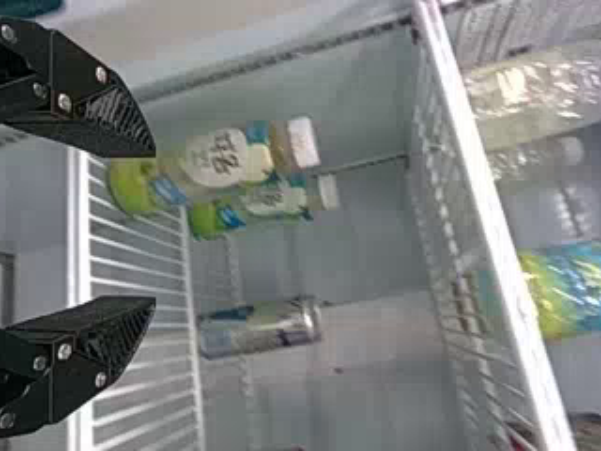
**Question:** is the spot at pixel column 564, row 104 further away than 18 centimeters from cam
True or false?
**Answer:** true

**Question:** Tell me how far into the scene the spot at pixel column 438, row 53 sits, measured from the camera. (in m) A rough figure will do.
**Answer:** 0.26 meters

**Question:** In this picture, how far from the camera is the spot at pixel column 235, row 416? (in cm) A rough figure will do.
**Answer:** 53 centimeters

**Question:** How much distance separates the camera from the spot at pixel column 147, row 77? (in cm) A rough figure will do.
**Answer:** 34 centimeters

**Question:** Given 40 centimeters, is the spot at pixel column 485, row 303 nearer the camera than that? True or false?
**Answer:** true

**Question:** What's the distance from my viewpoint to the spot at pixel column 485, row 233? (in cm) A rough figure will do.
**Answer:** 23 centimeters

